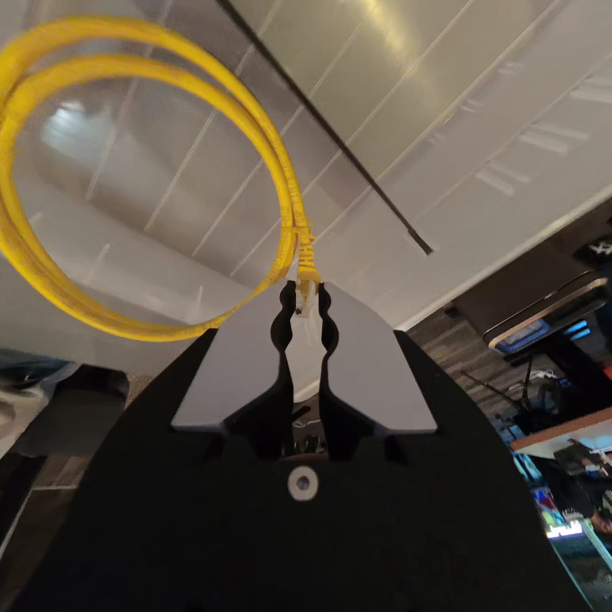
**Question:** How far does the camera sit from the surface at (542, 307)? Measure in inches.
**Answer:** 37.4 in

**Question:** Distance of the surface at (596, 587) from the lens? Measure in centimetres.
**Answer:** 358.3 cm

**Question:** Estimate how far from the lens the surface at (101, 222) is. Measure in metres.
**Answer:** 0.173 m

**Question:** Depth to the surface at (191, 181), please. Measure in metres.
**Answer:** 0.165 m

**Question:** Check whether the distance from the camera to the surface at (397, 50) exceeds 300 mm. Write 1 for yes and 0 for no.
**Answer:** 0

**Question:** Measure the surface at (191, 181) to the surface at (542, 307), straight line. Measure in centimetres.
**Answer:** 123.4 cm

